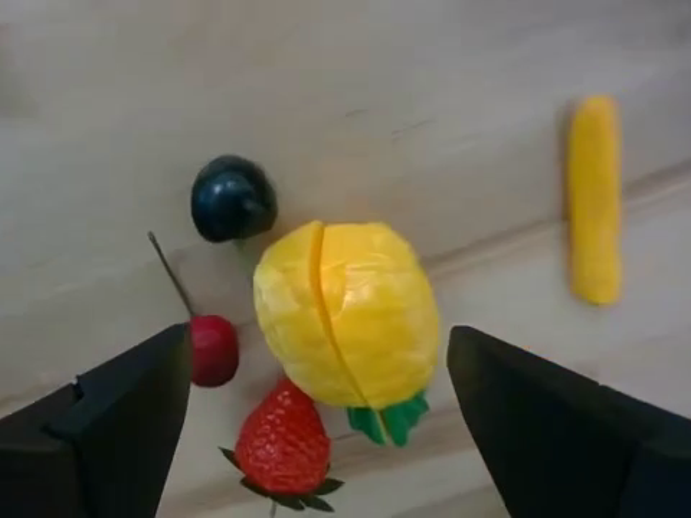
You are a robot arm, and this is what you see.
What is the distance between the camera and the strawberry? Roughly is fine. Use a full sentence.
Answer:
The strawberry appears at a camera distance of 15 cm.
Is the width of the dark berry above 3.7 cm? Reply YES or NO.
Answer:
NO.
What's the distance to the dark berry from the camera position? Roughly is fine. Use a full sentence.
Answer:
The distance from the camera to the dark berry is 13 cm.
Quick one: depth of the red cherry? Roughly is fine. Use a full sentence.
Answer:
By my estimate, the red cherry is 14 cm from the camera.
How far off is the dark berry near (233, 200) from the strawberry near (282, 441)? Roughly is fine. Use a full sentence.
Answer:
The strawberry and the dark berry are 8 cm apart.
